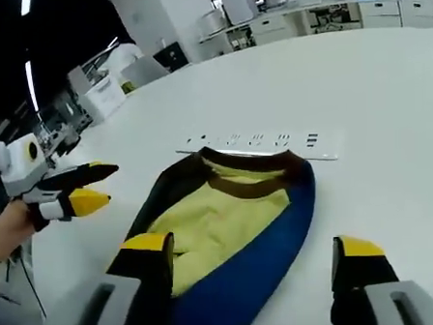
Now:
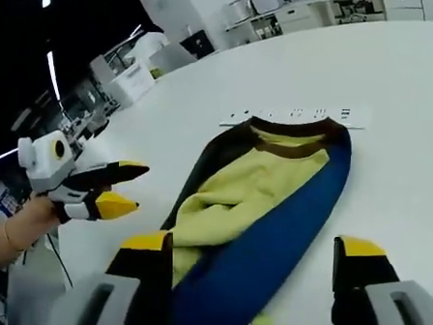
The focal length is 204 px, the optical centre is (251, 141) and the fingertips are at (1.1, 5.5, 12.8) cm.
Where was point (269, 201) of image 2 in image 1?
[220, 251]
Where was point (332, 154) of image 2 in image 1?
[293, 195]
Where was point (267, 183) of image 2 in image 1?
[219, 228]
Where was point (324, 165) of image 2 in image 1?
[284, 208]
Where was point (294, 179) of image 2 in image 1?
[248, 226]
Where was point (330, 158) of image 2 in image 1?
[290, 200]
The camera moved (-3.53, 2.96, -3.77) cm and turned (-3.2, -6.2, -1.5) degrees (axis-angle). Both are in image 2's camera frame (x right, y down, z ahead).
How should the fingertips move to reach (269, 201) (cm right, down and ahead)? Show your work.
In image 1: (220, 251)
Lens distortion: too large to triangulate
Depth by eye ≈ 22.6 cm
Right of the camera ≈ 2.1 cm
Down from the camera ≈ 6.8 cm
From the fingertips = (right, down, depth) - fingertips = (2.1, 6.8, 22.6) - (1.1, 5.5, 12.8) = (1.0, 1.3, 9.8) cm
Between the fingers? no
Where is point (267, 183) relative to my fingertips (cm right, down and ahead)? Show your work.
In image 1: (219, 228)
Lens distortion: too large to triangulate
Depth by eye ≈ 25.4 cm
Right of the camera = (x - centre x) · depth / focal length = (267 - 251) · 25.4 / 204 = 2.0 cm
Down from the camera = (y - centre y) · depth / focal length = (183 - 141) · 25.4 / 204 = 5.2 cm
From the fingertips = (right, down, depth) - fingertips = (2.0, 5.2, 25.4) - (1.1, 5.5, 12.8) = (0.9, -0.3, 12.6) cm
Between the fingers? no
